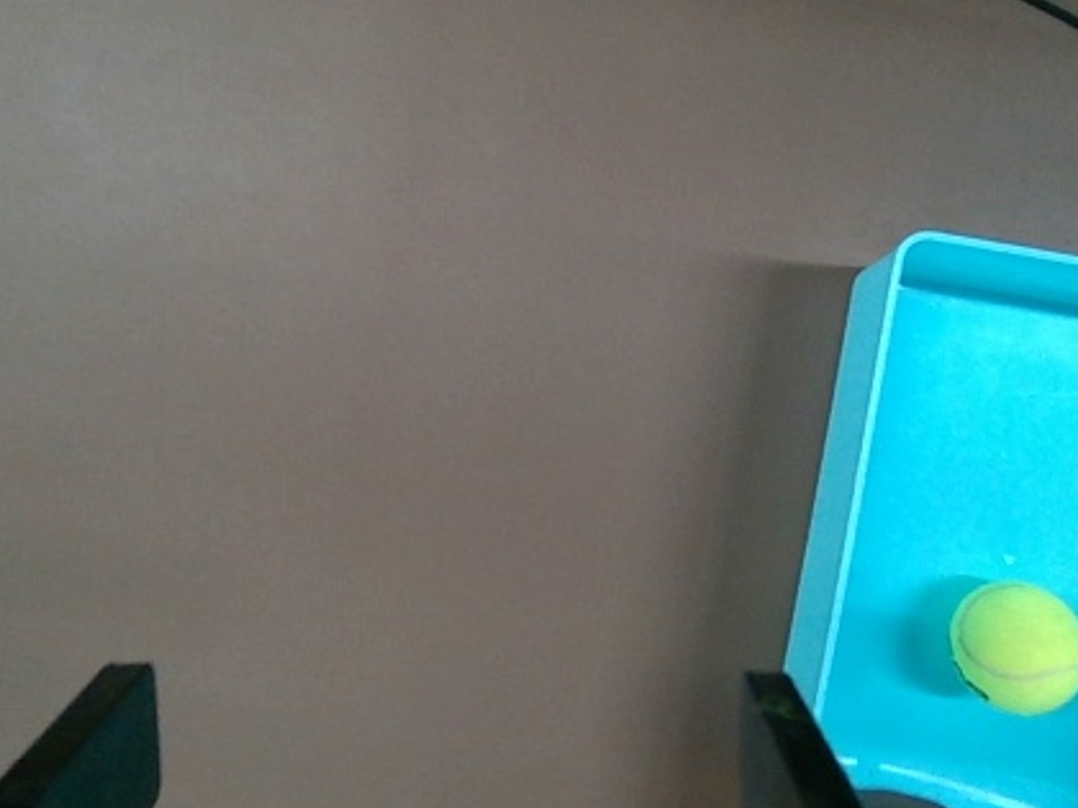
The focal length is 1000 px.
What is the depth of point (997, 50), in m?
0.549
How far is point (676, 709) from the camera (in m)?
0.555
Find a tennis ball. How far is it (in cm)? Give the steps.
Location: (1020, 650)
Opposite edges: (1020, 583), (1020, 714)
Apparent size = 714 - 583 = 131 px
Actual size: about 6.4 cm
Depth = focal length * actual size / apparent size = 1000 * 6.4 / 131 = 48.9 cm
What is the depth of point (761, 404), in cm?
55.4
